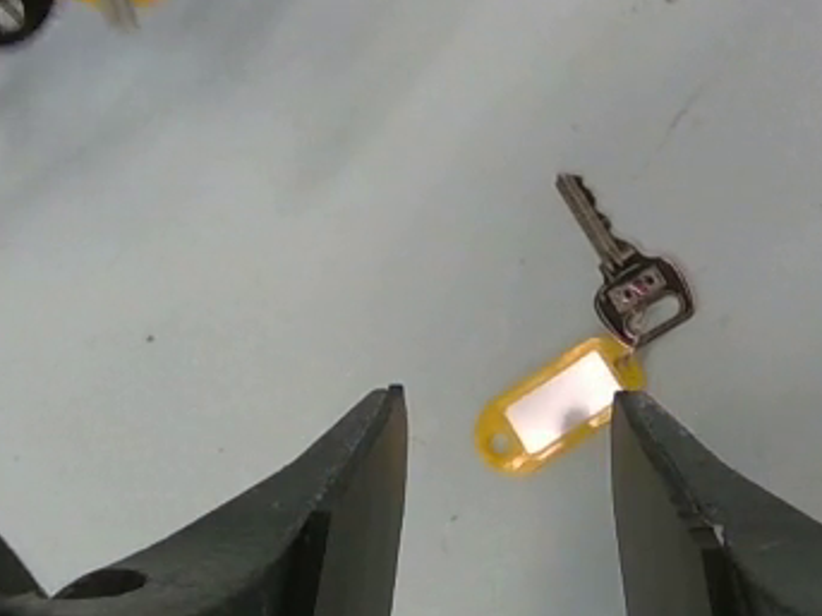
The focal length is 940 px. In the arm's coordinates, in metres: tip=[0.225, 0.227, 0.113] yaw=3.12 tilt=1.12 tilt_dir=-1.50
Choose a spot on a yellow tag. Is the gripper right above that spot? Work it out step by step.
Yellow tag: pixel (547, 413)
Going straight down, the gripper lands at: (582, 454)
Gap right in the image ≈ -0.009 m
Gap up in the image ≈ 0.012 m
Image right, in the arm's axes = (cos(yaw), sin(yaw)) = (cos(3.12), sin(3.12)) = (-1.000, 0.022)
Image up, in the arm's axes = (-sin(yaw), cos(yaw)) = (-0.022, -1.000)
Move = gap right · image right + gap up · image up = -0.009 · (-1.000, 0.022) + 0.012 · (-0.022, -1.000) = (0.009, -0.012) m
New position = tip + move = (0.225, 0.227) + (0.009, -0.012) = (0.234, 0.215) m
Distance to move = √(0.009² + (-0.012)²) = 0.015 m
Lined up (within 0.02 m)? 0.015 < 0.02, so yes
